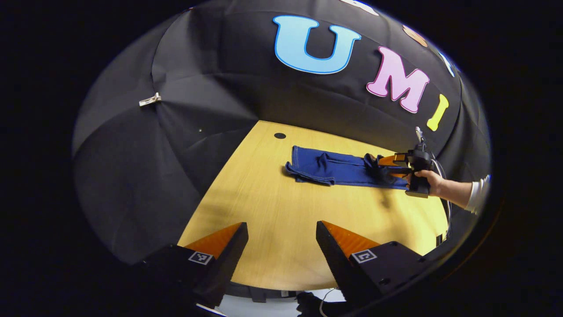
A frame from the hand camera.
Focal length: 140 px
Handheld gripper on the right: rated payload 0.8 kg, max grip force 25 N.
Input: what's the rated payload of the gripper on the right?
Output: Its rated payload is 0.8 kg.
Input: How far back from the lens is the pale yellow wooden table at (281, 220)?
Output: 299 mm
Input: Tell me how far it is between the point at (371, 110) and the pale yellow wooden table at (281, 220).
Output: 629 mm
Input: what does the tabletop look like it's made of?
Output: It looks like light wood or a wood-effect laminate.
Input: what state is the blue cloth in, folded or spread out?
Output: folded up
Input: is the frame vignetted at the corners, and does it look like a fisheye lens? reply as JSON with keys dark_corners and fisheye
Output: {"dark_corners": true, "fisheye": true}
